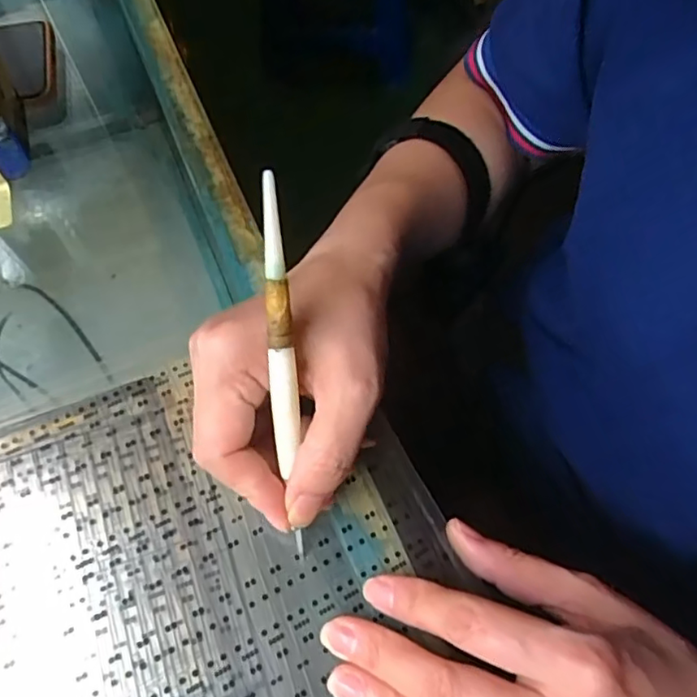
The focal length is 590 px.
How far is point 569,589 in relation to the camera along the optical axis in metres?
0.23

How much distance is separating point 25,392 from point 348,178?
4.786ft

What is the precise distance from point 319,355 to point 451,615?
0.10 meters

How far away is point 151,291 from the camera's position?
1.640 ft

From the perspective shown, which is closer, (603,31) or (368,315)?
(368,315)

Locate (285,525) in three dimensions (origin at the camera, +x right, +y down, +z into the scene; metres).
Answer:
(-0.024, 0.068, 0.226)

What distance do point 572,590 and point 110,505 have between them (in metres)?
0.19

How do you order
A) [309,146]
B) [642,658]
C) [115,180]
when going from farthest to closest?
1. [309,146]
2. [115,180]
3. [642,658]

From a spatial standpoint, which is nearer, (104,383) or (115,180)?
(104,383)

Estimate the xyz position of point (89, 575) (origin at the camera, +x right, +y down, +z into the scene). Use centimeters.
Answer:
(-10.3, 9.0, 23.3)

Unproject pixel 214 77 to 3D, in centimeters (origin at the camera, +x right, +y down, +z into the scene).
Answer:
(-32.2, -65.3, 141.0)

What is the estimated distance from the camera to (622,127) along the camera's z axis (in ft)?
0.98

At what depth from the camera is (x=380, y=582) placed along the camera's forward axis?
0.23m

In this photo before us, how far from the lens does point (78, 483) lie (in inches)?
9.81

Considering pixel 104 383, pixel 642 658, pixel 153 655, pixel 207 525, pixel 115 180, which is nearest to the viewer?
pixel 642 658

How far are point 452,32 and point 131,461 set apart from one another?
5.576ft

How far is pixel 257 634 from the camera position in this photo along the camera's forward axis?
0.23 meters

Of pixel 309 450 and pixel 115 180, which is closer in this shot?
pixel 309 450

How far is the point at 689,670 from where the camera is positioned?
20.4 centimetres

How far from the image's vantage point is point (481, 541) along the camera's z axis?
24.5cm

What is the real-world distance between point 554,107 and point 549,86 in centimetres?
1.1

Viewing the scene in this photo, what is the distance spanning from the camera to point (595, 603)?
225mm

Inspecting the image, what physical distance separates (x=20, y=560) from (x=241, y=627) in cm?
9.4
